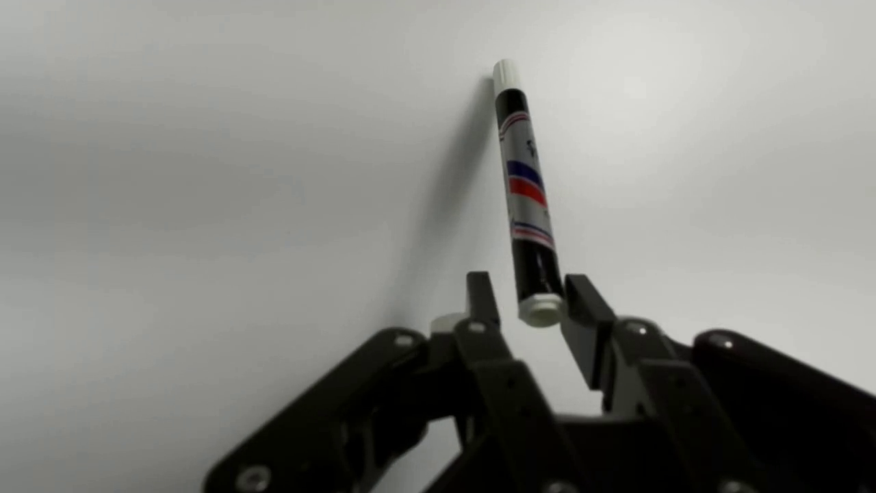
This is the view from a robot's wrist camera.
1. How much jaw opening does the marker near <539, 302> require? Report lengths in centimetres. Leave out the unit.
1.4
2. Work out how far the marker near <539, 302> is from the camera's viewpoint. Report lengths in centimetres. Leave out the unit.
15.5
